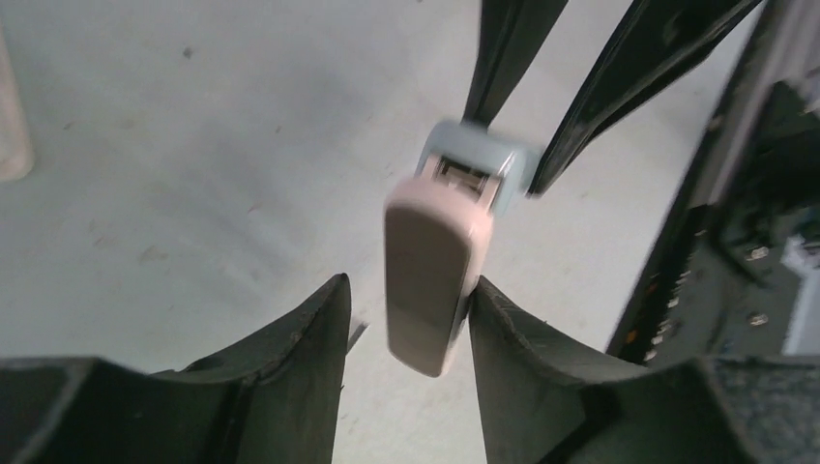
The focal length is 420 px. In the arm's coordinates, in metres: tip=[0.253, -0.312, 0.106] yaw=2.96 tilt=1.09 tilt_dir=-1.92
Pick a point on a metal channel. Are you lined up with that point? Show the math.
Metal channel: at (464, 179)
Going straight down, the gripper lands at: (407, 282)
Gap right in the picture ≈ 0.002 m
Gap up in the picture ≈ 0.025 m
Picture right, in the arm's axes = (cos(yaw), sin(yaw)) = (cos(2.96), sin(2.96)) = (-0.984, 0.181)
Picture up, in the arm's axes = (-sin(yaw), cos(yaw)) = (-0.181, -0.984)
Move = gap right * picture right + gap up * picture up = 0.002 * (-0.984, 0.181) + 0.025 * (-0.181, -0.984) = (-0.006, -0.024) m
Target = tip + move = (0.253, -0.312) + (-0.006, -0.024) = (0.247, -0.336) m
Length of the move = sqrt((-0.006)^2 + (-0.024)^2) = 0.025 m
Lined up (within 0.02 m)? 0.025 >= 0.02, so no
